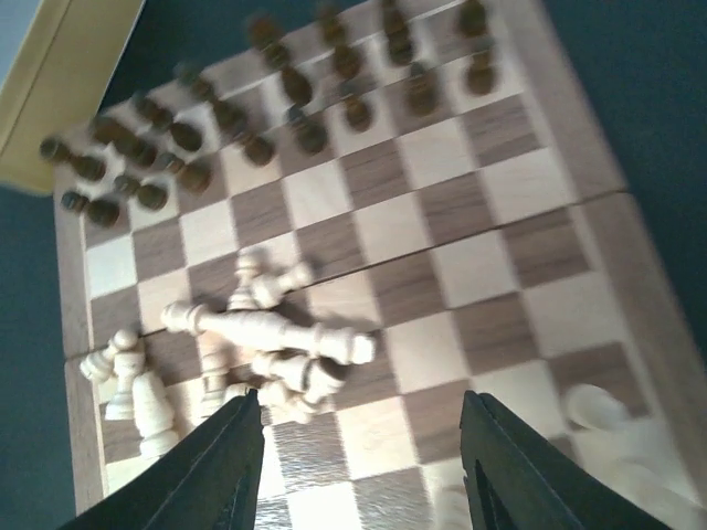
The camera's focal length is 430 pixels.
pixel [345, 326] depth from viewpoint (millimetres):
198
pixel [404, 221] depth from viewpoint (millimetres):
201
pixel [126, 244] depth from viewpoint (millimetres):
238
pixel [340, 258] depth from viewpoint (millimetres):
205
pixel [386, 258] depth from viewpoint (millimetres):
200
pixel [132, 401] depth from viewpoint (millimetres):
203
